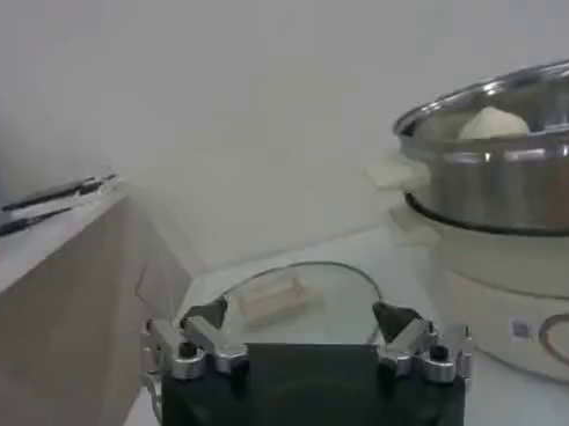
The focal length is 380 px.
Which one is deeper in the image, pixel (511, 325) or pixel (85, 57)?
Pixel (85, 57).
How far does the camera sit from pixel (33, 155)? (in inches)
About 26.8 in.
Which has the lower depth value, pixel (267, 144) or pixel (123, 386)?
Pixel (267, 144).
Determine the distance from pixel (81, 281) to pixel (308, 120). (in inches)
About 21.7 in.
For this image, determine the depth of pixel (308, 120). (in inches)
About 25.4 in.
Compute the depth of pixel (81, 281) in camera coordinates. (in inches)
About 30.1 in.
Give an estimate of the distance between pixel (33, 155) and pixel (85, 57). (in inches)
About 8.1 in.
